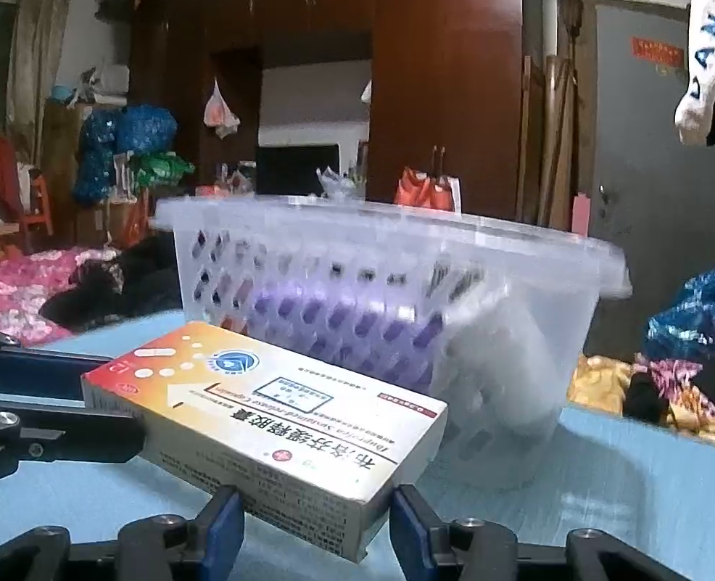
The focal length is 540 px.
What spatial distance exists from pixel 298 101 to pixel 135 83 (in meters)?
1.211

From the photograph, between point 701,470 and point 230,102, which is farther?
point 230,102

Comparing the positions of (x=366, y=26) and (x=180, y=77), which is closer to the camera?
(x=366, y=26)

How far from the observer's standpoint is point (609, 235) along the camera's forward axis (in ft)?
8.285

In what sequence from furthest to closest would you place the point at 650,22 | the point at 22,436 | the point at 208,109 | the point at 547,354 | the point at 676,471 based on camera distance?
the point at 208,109, the point at 650,22, the point at 676,471, the point at 547,354, the point at 22,436

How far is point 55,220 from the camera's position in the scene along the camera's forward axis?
3323 millimetres

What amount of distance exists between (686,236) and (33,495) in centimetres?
282.6

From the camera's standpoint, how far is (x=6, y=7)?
288.5 cm

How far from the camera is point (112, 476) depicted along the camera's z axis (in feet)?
0.799

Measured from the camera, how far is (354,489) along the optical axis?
0.418 ft

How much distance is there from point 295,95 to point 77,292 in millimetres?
2528

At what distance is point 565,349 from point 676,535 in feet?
0.401

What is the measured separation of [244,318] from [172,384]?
0.153 m

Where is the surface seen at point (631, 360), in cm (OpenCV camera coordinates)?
(141.4, 31.2, 251.3)

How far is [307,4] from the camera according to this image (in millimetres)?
2778

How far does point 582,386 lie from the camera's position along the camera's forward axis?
1.106 meters

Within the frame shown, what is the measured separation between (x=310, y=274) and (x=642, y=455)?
0.251m

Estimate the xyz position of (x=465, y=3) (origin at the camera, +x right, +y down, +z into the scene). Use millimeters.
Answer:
(547, -1436, 2384)

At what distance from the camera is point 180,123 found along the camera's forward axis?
3338mm

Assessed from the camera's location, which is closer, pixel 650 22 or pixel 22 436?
pixel 22 436

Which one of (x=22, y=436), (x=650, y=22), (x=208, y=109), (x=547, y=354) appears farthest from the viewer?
(x=208, y=109)

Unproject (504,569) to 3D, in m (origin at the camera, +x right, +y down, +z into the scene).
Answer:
(0.025, 0.045, 0.079)

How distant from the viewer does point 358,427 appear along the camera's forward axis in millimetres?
152
